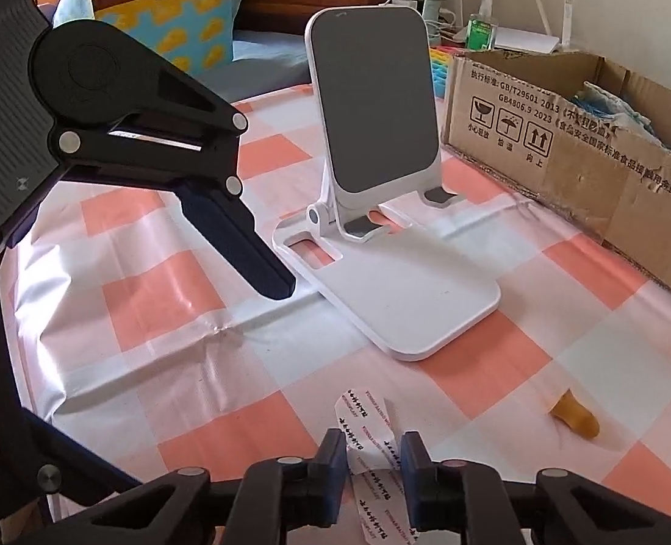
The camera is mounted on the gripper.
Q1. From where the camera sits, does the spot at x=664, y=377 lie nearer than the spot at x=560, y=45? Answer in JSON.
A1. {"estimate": true}

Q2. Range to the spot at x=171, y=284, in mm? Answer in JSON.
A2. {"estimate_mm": 229}

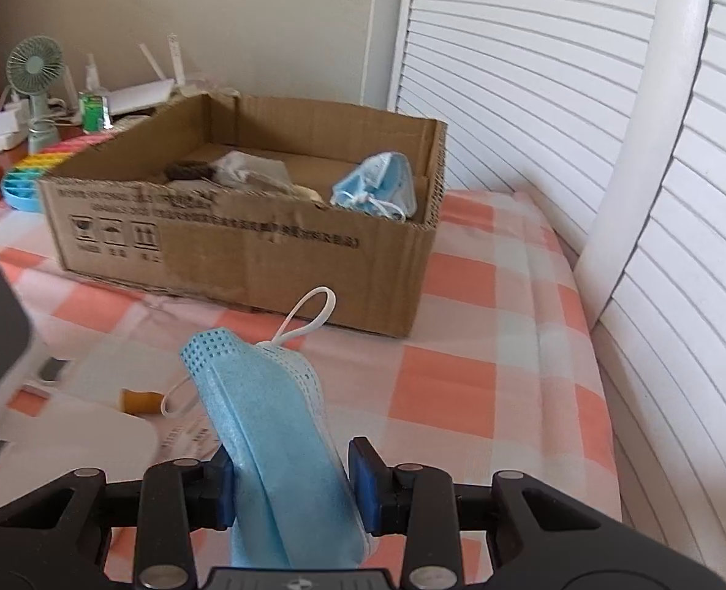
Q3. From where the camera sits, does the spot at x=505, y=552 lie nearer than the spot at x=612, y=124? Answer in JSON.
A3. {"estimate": true}

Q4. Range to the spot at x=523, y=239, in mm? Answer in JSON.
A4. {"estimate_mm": 395}

